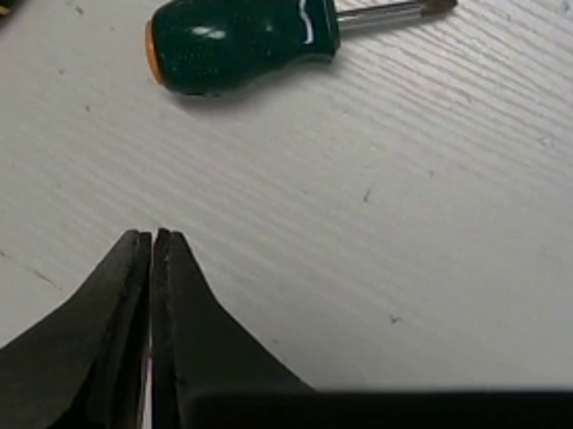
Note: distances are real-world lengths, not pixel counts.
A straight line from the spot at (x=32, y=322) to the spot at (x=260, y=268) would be 8.7 cm long.
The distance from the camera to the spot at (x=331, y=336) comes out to 27.9 cm.
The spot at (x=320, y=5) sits 25.0 cm from the camera.
